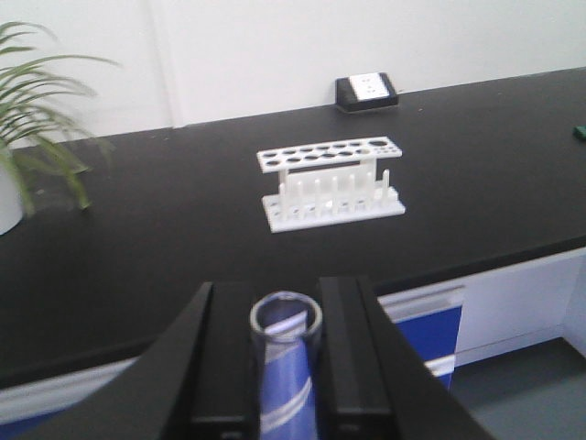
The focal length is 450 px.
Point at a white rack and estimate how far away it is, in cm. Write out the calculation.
Pixel: (342, 194)
Edges: (327, 142), (338, 223)
Size in the image = √((338 - 327)² + (223 - 142)²) = 82 px
Real size ≈ 13.5 cm
Distance = focal length · real size / size in the image = 450 · 13.5 / 82 = 74.1 cm
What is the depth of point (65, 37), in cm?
99.8
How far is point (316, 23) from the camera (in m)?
1.140
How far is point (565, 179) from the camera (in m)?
0.798
